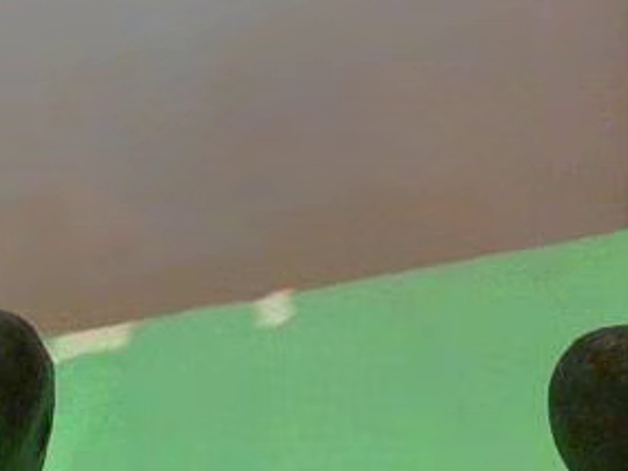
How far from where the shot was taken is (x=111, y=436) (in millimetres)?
421

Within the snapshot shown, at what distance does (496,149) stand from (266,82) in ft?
0.769

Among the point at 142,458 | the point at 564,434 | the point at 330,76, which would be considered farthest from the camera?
the point at 330,76

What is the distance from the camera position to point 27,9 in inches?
31.78

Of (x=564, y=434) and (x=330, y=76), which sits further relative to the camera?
(x=330, y=76)

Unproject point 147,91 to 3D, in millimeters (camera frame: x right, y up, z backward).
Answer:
(-160, 134, -841)

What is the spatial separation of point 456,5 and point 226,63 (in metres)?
0.217

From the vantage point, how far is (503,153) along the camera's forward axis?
89.6 centimetres

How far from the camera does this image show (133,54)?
82.8cm

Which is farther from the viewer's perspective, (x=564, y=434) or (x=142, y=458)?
(x=142, y=458)

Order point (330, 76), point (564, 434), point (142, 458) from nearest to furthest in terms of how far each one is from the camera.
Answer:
point (564, 434) < point (142, 458) < point (330, 76)

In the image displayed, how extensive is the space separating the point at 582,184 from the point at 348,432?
0.590 metres

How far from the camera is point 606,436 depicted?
0.096 m

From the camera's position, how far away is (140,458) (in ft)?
1.318

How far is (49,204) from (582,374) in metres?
0.829

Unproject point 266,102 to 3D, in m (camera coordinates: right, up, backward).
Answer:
(-0.048, 0.125, -0.856)

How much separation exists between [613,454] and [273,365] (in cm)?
37.4

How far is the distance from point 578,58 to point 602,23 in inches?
1.45

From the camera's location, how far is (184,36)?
0.828 metres

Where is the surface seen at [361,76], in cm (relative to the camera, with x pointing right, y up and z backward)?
(4.2, 14.8, -85.6)

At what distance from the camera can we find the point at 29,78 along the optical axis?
2.715 feet

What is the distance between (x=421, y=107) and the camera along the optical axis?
34.29 inches
